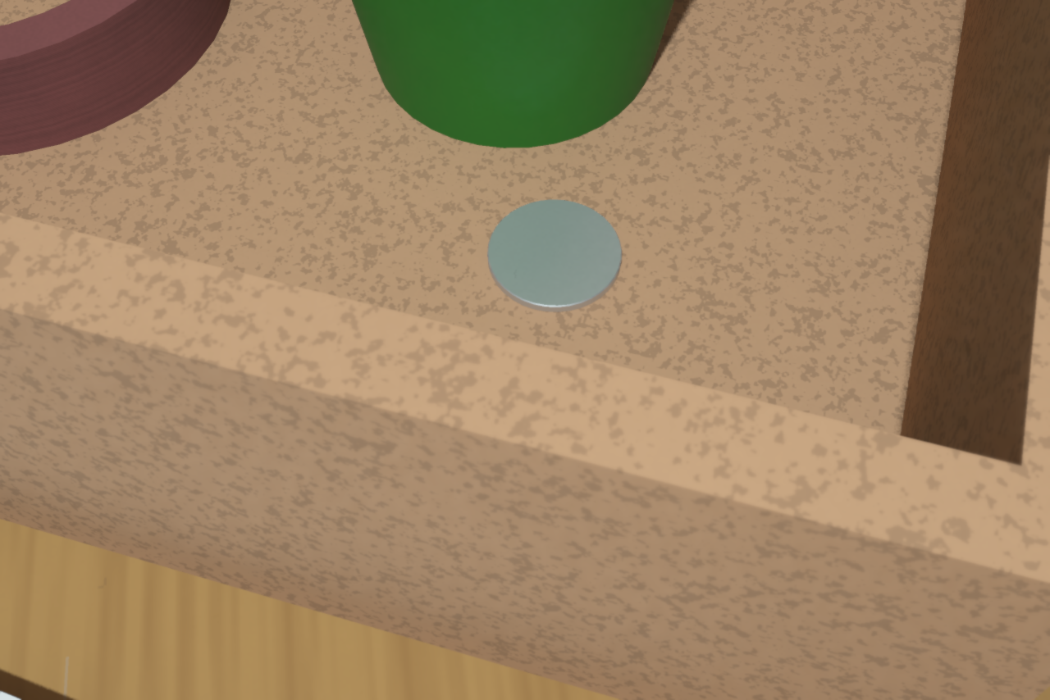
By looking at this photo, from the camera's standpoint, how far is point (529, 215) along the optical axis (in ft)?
0.769

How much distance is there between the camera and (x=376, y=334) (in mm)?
136

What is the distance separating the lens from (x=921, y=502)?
0.410ft

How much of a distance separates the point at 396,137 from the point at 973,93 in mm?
110

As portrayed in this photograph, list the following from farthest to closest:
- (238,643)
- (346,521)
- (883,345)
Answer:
(883,345) → (238,643) → (346,521)

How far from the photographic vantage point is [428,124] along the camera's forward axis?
0.813 feet

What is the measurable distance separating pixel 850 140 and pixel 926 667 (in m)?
0.130

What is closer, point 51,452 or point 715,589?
point 715,589

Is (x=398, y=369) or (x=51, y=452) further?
(x=51, y=452)

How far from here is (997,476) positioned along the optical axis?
4.98 inches

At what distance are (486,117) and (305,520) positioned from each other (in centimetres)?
10.1

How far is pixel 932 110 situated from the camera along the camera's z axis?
251mm

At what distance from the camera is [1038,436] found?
0.423ft

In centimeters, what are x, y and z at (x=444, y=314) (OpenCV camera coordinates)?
(-1.5, -0.7, 22.5)

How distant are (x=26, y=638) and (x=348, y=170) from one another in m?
0.104

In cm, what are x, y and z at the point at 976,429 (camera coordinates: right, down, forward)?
(5.6, 1.0, 15.2)

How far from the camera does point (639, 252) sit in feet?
0.761
